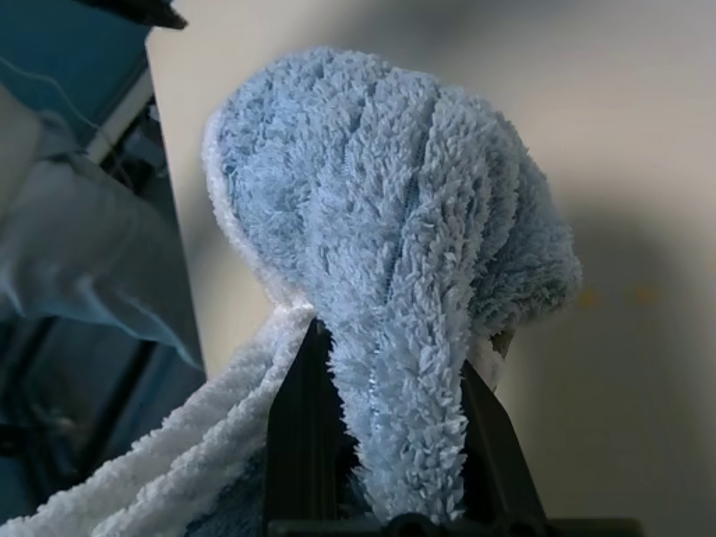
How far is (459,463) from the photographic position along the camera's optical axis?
9.0 centimetres

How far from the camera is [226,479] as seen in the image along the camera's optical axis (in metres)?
0.10

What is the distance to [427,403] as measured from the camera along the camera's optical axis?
9.5cm

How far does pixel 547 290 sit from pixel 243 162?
0.08m

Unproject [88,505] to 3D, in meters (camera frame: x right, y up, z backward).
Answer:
(-0.053, -0.046, -0.105)

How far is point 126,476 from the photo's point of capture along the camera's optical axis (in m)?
0.11

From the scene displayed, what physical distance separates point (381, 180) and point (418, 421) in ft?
0.16

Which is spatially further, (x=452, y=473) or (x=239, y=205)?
(x=239, y=205)

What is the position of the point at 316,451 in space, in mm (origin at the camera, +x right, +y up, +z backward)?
(-7, -30, -88)

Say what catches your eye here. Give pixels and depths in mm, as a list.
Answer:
- rag (391, 235): 109 mm

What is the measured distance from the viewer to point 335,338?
10.8cm

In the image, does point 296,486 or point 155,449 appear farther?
point 155,449

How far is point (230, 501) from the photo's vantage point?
0.10 m

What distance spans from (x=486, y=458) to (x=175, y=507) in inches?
2.28

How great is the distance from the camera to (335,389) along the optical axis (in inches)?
4.01

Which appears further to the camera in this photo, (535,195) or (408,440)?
(535,195)

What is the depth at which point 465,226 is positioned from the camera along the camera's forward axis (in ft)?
0.37
